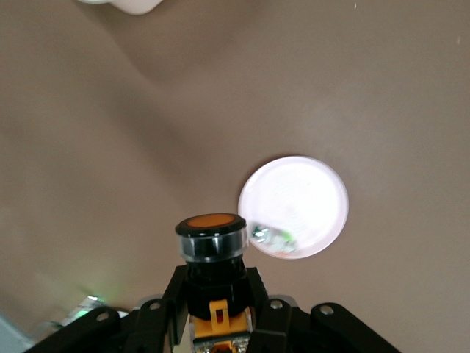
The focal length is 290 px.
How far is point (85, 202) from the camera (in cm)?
53.8
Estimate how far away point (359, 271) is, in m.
0.526
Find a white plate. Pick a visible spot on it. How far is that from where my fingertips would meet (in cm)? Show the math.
Where the fingertips would meet: pixel (217, 281), depth ≈ 16.4 cm
White plate: pixel (294, 196), depth ≈ 50.5 cm
Forward = object depth − fingertip depth = 50.5 − 16.4 = 34.1 cm
Right of the fingertips ≈ 11.4 cm
Down from the fingertips ≈ -2.6 cm
Distance = √(forward² + right² + down²) = √(34.1² + 11.4² + (-2.6)²) = 36.0 cm
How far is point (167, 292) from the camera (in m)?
0.131
